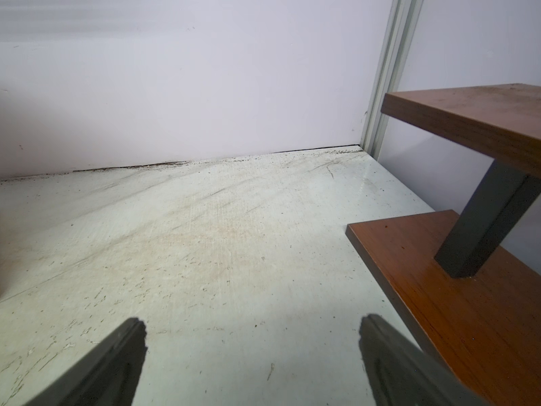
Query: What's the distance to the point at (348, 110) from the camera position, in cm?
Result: Approximately 46.4 cm
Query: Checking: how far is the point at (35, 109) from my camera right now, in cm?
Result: Approximately 33.4 cm
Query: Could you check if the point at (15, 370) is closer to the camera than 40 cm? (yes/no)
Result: Yes
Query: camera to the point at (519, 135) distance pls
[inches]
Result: Approximately 5.1 in
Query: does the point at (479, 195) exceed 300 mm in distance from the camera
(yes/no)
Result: No
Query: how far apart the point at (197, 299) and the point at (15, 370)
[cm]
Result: Approximately 14.8 cm
